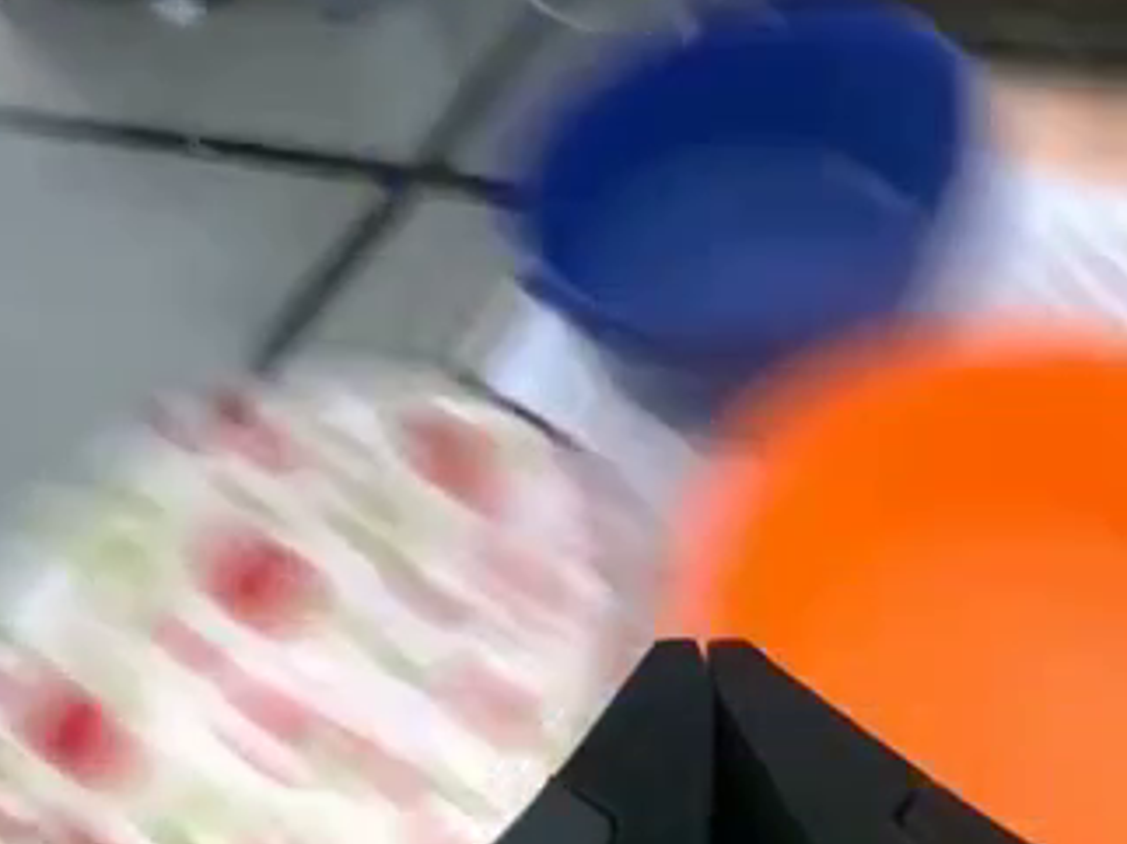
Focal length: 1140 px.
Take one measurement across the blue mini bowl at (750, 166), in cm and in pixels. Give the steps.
Actual size ≈ 12.0 cm
Edge pixels: (544, 300), (970, 71)
Size in pixels = √((970 − 544)² + (300 − 71)²) = 484 px
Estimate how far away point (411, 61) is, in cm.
249.7
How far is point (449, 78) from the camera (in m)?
2.417
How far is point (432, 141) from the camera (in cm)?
229.4
